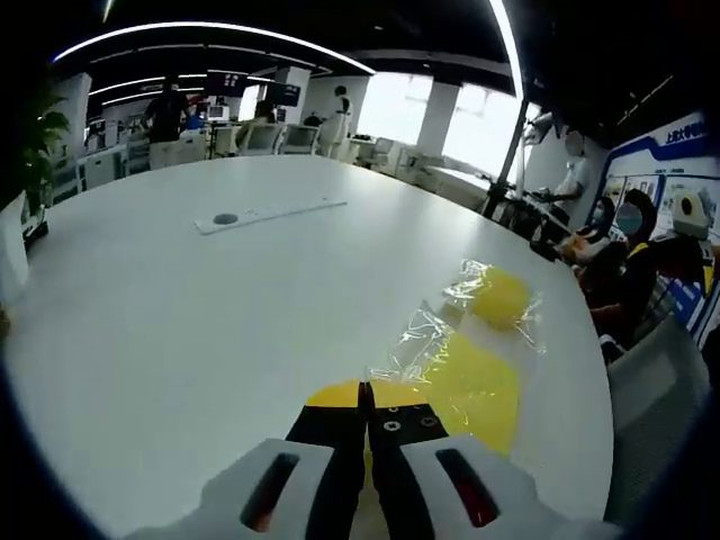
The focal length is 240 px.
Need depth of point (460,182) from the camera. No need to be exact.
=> 194 cm
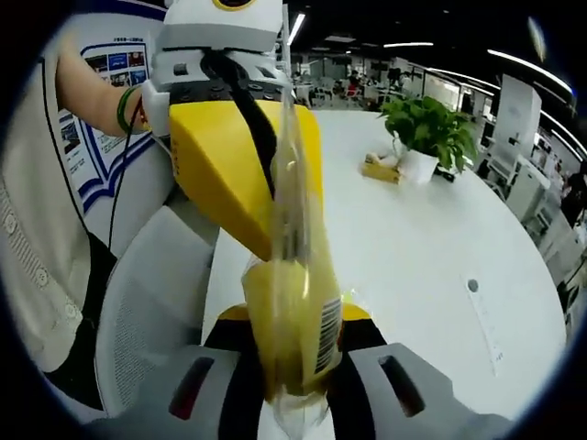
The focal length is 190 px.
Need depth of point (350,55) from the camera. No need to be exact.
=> 382 cm
